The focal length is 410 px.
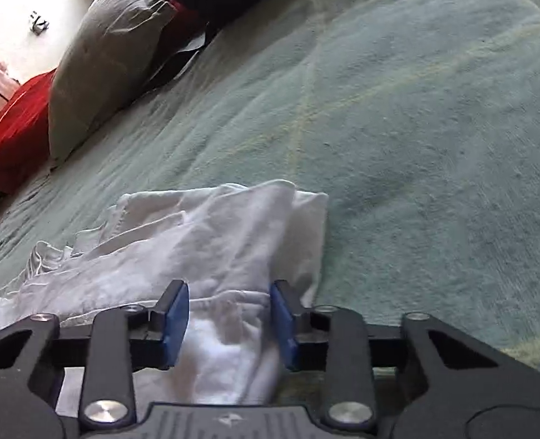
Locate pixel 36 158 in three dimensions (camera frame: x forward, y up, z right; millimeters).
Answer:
(1038, 169, -660)

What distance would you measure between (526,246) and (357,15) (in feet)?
0.80

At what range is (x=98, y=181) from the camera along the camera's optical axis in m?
0.46

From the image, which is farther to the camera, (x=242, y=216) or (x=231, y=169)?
(x=231, y=169)

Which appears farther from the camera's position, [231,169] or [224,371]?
[231,169]

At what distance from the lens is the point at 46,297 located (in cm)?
29.4

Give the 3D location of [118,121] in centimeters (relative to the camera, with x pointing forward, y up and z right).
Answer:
(65.7, 16.6, -25.6)

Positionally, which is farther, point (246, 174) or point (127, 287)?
point (246, 174)

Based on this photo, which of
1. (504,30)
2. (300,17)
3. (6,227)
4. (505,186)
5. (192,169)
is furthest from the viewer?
(6,227)

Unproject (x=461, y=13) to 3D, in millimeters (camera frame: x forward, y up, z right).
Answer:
(206, 119, 118)

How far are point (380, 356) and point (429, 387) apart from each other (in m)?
0.03

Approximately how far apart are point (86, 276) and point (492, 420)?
0.27m

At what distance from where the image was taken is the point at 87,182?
1.671 feet

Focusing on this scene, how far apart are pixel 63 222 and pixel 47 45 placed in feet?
6.74

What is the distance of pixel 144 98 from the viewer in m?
0.61

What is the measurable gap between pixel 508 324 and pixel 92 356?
0.10 meters

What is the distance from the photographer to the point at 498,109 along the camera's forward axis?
0.486 feet

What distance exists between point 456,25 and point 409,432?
8.73 inches

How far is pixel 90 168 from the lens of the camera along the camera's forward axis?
55.8 centimetres

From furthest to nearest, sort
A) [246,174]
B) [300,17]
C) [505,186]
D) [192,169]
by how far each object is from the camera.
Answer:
[300,17], [192,169], [246,174], [505,186]

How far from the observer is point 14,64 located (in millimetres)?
1743

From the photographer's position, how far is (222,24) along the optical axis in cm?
58.4

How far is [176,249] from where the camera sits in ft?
0.62
